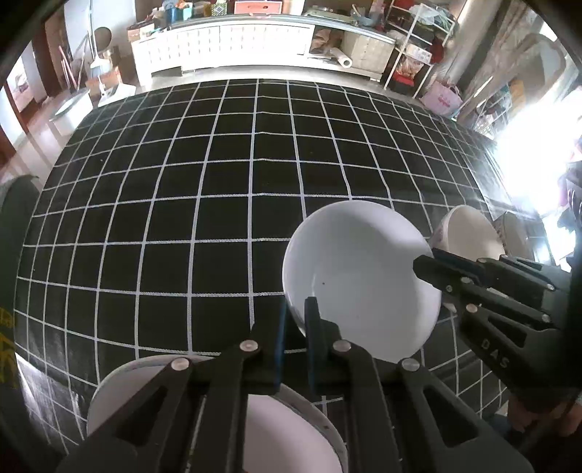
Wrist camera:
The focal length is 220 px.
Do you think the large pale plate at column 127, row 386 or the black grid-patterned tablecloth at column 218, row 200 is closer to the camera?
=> the large pale plate
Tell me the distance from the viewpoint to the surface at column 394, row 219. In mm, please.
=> 158 millimetres
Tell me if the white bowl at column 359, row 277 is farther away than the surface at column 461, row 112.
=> no
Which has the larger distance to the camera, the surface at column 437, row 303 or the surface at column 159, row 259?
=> the surface at column 159, row 259
